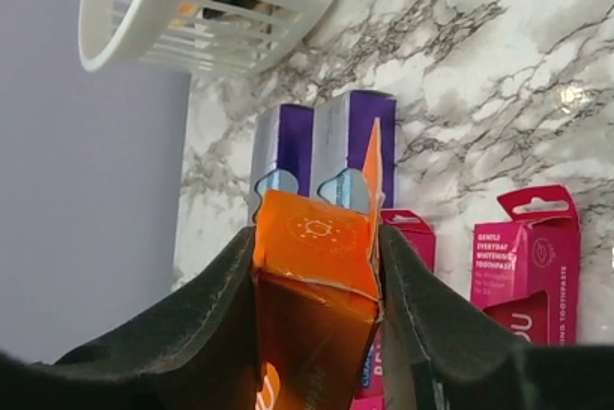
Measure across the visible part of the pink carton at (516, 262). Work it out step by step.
Physical size ~ 4.9 cm
Edges: (473, 260), (578, 266)
Apparent size = sqrt((578 - 473)**2 + (266 - 260)**2) = 105 px
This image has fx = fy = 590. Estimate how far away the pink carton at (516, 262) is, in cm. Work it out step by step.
Distance from the camera = focal length * physical size / apparent size = 590 * 4.9 / 105 = 27.5 cm
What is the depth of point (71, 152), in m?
0.749
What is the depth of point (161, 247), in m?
0.792
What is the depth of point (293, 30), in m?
0.522
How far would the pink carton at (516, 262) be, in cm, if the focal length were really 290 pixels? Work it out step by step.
Distance from the camera = focal length * physical size / apparent size = 290 * 4.9 / 105 = 13.5 cm
